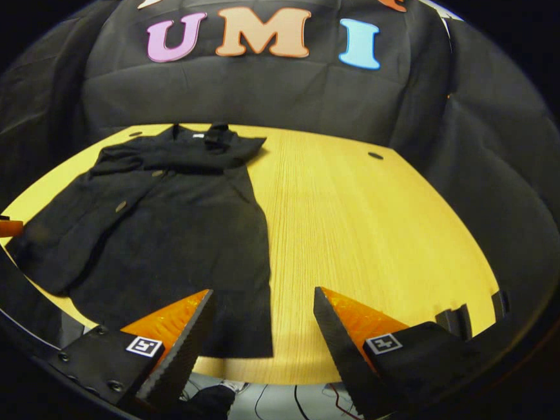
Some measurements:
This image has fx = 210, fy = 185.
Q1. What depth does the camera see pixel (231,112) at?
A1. 76.5 cm or so.

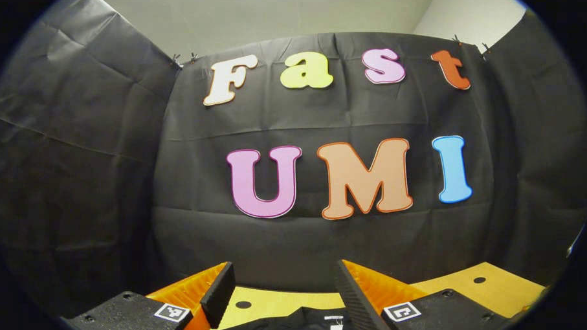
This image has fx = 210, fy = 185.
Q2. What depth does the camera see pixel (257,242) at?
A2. 68.5 cm or so.

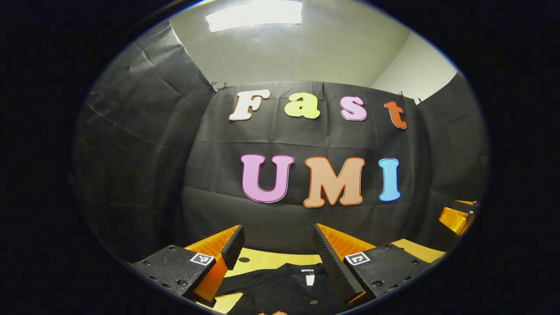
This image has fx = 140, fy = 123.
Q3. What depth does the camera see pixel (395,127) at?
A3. 65.1 cm or so.

